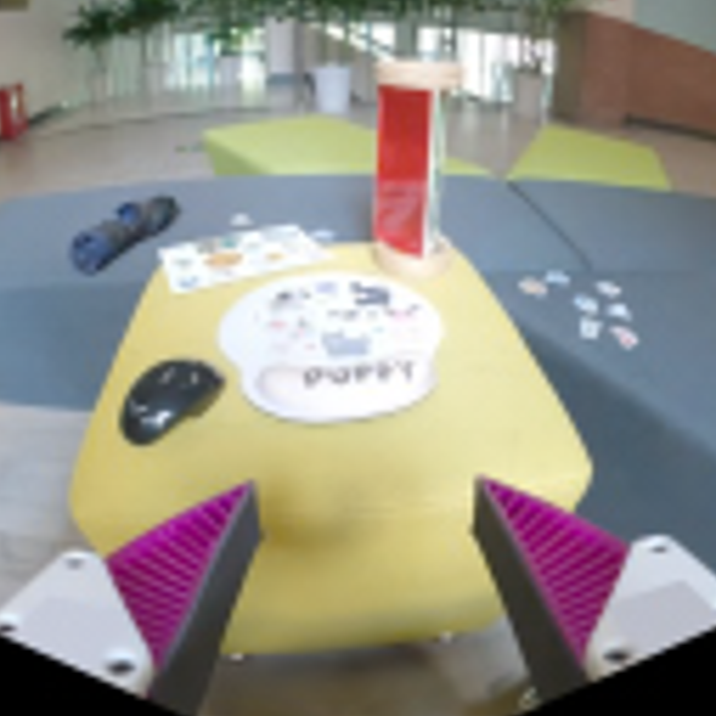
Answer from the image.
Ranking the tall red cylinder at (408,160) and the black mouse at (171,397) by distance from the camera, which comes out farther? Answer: tall red cylinder
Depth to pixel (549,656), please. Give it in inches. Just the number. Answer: 3.2
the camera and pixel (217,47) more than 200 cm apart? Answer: yes
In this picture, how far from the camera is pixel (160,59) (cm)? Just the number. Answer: 505.5
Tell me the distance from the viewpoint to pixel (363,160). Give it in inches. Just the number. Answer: 45.6
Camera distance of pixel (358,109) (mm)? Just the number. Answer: 3887
